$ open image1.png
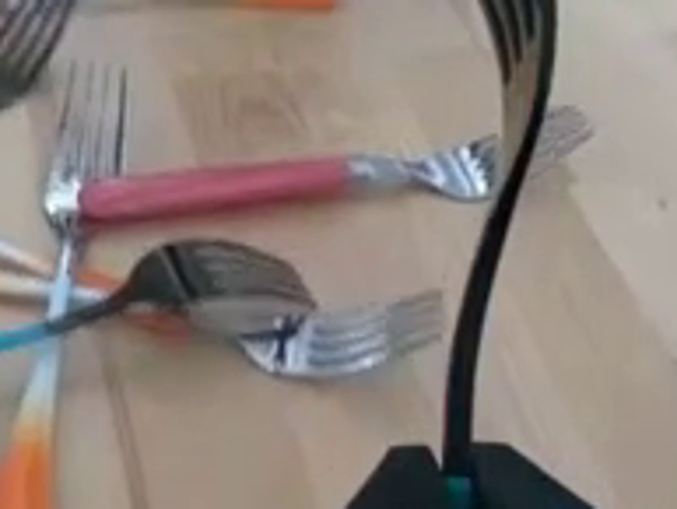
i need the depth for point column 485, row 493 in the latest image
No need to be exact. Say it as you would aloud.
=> nine centimetres
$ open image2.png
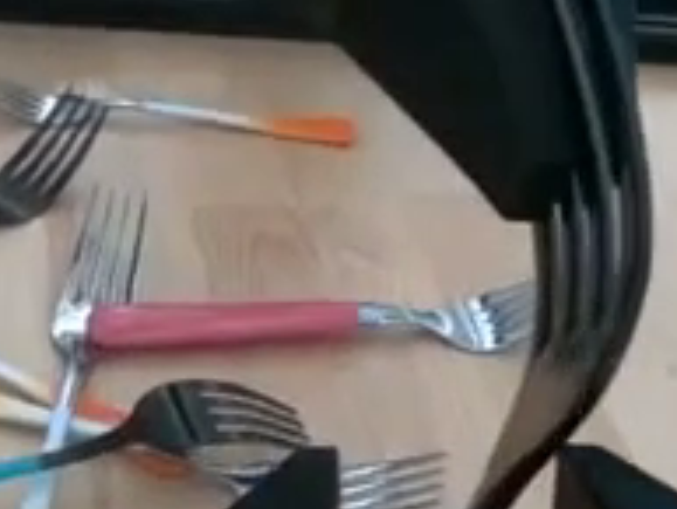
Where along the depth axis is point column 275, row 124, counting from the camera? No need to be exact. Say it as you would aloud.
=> fifty centimetres
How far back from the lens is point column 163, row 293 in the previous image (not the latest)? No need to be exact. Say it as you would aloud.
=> thirty-five centimetres
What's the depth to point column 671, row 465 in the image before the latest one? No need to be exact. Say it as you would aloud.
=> thirty-five centimetres
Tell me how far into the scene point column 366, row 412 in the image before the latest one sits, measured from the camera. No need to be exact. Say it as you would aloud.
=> thirty-five centimetres
